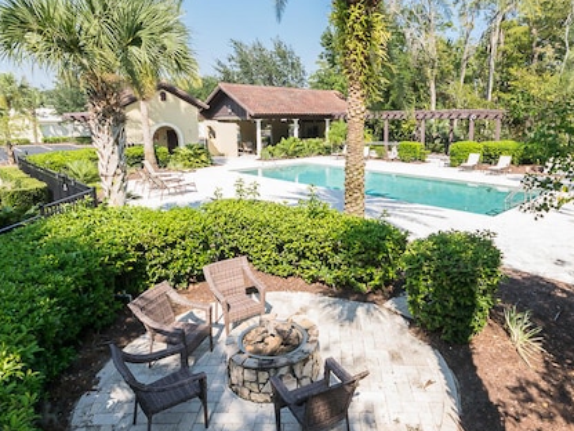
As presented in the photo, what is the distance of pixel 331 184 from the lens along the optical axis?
22658 millimetres

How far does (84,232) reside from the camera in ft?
23.2

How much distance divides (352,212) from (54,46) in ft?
23.8

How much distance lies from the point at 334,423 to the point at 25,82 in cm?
4966

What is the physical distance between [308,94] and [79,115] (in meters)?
18.6

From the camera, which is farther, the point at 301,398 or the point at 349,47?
the point at 349,47

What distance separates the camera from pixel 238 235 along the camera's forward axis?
825 cm

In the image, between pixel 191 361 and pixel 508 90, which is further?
pixel 508 90

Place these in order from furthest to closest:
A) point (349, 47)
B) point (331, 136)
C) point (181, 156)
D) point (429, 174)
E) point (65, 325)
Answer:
point (331, 136) > point (181, 156) > point (429, 174) > point (349, 47) > point (65, 325)

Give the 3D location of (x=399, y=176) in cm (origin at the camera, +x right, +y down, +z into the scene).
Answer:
(680, -236, 2305)

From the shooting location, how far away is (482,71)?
36.0m

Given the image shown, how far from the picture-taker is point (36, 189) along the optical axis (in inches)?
597

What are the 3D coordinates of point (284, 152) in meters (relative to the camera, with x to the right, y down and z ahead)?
(0.00, -4.68, 29.78)

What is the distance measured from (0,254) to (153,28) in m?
6.00

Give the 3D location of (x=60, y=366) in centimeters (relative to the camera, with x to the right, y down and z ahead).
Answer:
(-271, 184, 530)

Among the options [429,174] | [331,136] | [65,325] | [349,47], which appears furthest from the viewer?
[331,136]

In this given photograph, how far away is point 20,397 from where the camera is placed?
3.39 meters

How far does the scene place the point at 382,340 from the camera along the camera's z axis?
6039 millimetres

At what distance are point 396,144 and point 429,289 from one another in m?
24.2

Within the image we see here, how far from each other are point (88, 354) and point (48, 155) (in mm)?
20138

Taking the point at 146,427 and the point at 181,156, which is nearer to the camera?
the point at 146,427

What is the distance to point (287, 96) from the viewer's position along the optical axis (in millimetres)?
32369

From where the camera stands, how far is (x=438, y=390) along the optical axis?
4932mm
